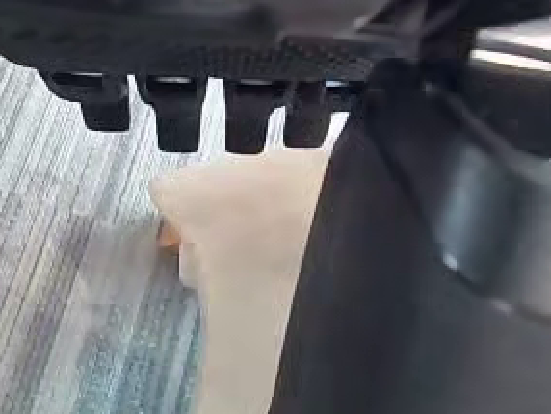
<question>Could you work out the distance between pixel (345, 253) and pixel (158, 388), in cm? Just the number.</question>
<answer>62.2</answer>
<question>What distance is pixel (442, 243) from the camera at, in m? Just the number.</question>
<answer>0.054</answer>
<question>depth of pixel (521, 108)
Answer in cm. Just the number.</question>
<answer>5.5</answer>
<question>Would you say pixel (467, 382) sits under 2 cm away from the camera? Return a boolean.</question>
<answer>False</answer>
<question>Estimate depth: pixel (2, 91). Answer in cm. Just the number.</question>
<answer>58.9</answer>
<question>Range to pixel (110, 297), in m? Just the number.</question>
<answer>0.622</answer>
